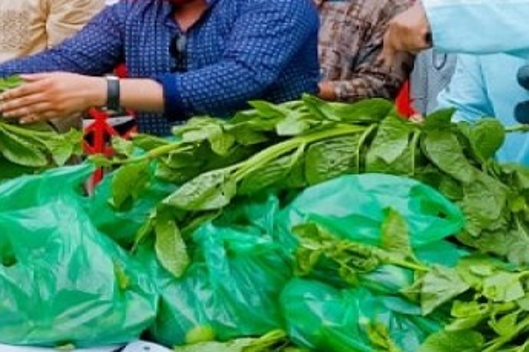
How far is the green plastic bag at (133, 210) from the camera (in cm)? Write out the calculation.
Edges: (158, 177), (111, 239)
Actual size ≈ 13.1 cm
Size in the image = √((158 - 111)² + (239 - 177)²) = 78 px
Focal length ≈ 1040 px
Depth = focal length · actual size / size in the image = 1040 · 13.1 / 78 = 174.7 cm
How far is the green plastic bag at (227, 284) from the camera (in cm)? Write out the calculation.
Edges: (148, 264), (289, 265)
Actual size ≈ 20.9 cm
Size in the image = √((289 - 148)² + (265 - 264)²) = 141 px
Depth = focal length · actual size / size in the image = 1040 · 20.9 / 141 = 154.2 cm
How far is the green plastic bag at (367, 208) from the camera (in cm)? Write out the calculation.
Edges: (280, 210), (462, 223)
Actual size ≈ 27.2 cm
Size in the image = √((462 - 280)² + (223 - 210)²) = 182 px
Depth = focal length · actual size / size in the image = 1040 · 27.2 / 182 = 155.4 cm
